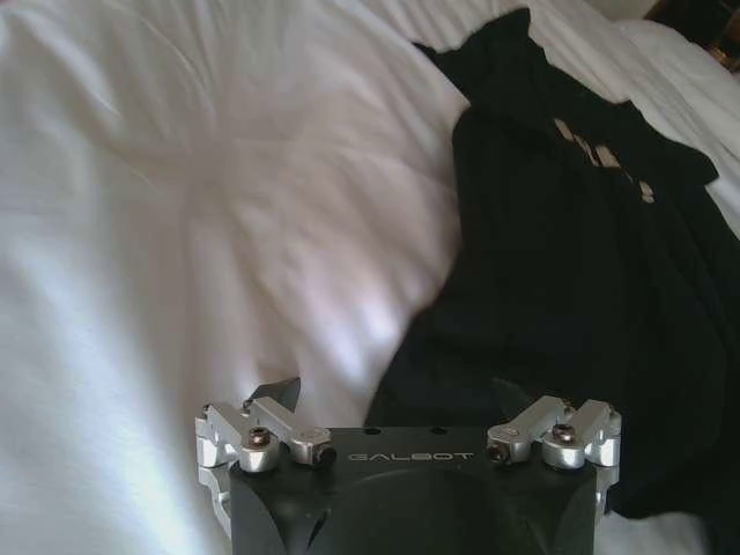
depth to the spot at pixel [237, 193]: 27.4 centimeters
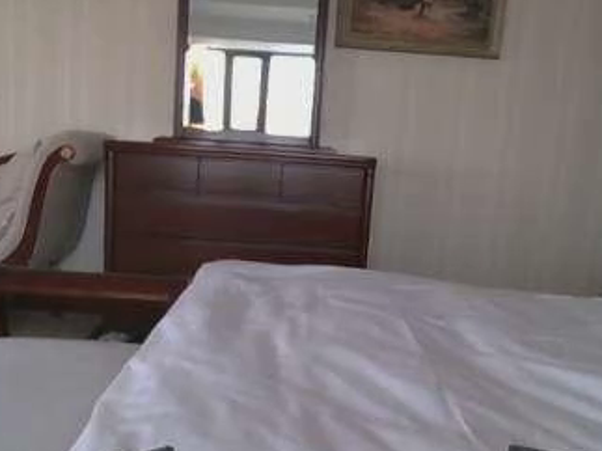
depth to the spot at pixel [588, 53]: 363.9 centimeters
